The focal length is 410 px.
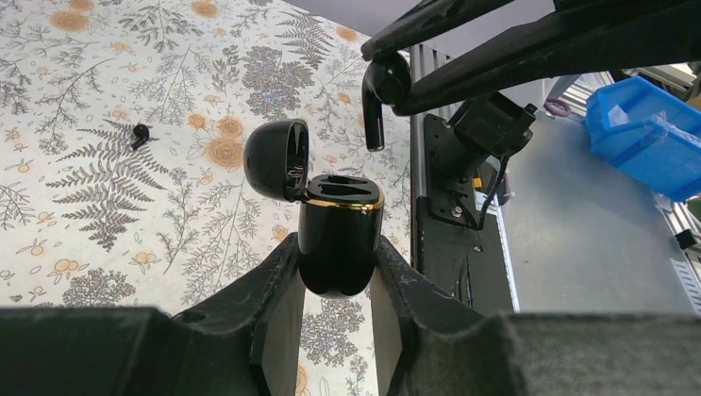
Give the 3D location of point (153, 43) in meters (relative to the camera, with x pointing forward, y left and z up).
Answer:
(0.516, 0.257, 0.201)

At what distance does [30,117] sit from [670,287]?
0.871m

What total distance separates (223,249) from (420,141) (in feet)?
1.094

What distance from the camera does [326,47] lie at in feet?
2.160

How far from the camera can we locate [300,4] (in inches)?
28.44

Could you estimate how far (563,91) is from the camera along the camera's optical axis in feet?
2.632

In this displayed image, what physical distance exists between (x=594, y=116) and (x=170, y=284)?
2.625 feet

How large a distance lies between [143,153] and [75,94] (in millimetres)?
105

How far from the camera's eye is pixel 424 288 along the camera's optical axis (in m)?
0.093

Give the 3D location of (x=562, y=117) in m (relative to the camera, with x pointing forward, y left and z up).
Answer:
(0.817, -0.426, 0.162)

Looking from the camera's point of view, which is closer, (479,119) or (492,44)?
(492,44)

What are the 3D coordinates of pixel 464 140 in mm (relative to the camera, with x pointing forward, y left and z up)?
(518, -145, 74)

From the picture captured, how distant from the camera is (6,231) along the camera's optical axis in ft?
1.080

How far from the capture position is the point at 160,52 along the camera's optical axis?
51.2 cm

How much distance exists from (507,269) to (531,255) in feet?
0.197

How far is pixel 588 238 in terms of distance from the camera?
61.9 centimetres

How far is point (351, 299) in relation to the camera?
0.415 m

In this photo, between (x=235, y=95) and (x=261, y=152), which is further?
(x=235, y=95)

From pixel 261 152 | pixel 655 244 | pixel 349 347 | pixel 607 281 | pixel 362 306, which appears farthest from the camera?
pixel 655 244

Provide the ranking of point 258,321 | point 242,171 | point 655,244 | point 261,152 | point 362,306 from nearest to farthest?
point 258,321 → point 261,152 → point 362,306 → point 242,171 → point 655,244

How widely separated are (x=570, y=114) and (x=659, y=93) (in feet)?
0.509

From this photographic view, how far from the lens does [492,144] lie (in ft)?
1.573

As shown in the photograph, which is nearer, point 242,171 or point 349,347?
point 349,347
